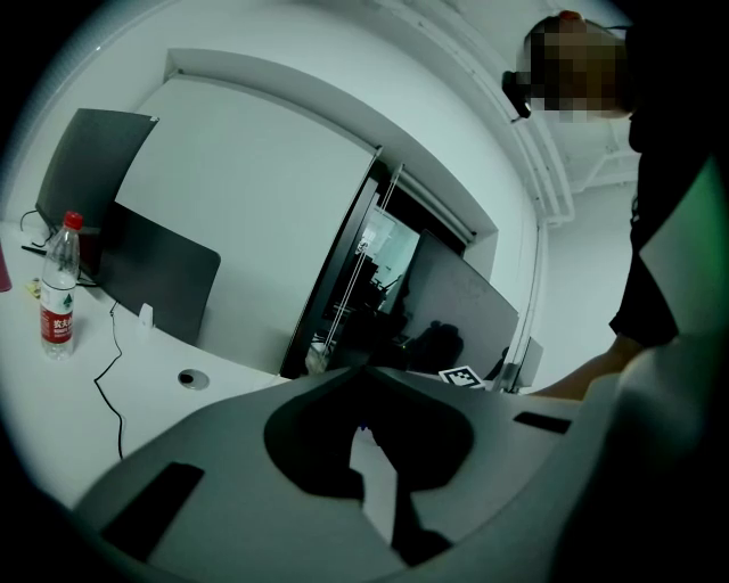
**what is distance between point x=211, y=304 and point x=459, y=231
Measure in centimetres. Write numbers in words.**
One hundred thirty-six centimetres.

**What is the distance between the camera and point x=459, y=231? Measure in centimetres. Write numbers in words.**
One hundred three centimetres.

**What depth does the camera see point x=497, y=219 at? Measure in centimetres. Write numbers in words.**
Ninety-one centimetres.

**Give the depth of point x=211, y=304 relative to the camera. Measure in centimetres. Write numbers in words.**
Forty-eight centimetres.

